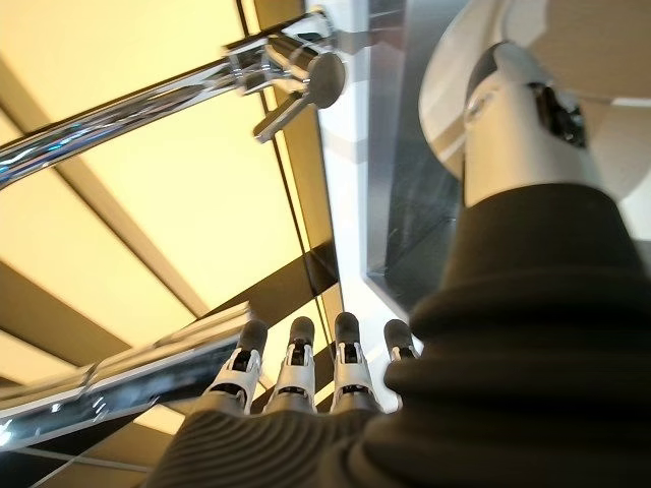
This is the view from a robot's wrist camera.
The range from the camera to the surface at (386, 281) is 65.8 cm.
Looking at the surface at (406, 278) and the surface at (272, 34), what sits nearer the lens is the surface at (272, 34).
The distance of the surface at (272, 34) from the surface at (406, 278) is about 50.1 cm.
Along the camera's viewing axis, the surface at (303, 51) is 26.2 cm out.
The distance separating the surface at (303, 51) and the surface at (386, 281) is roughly 48.6 cm.
